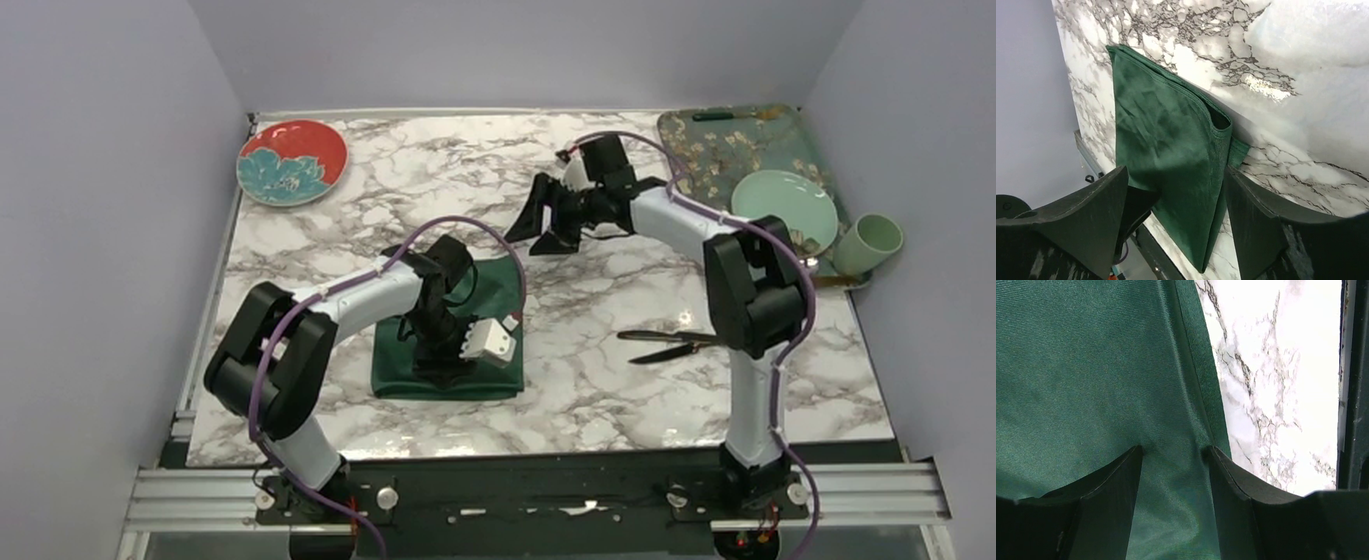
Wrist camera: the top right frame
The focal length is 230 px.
fingertip-to-napkin @ (1165, 146) distance = 14 centimeters
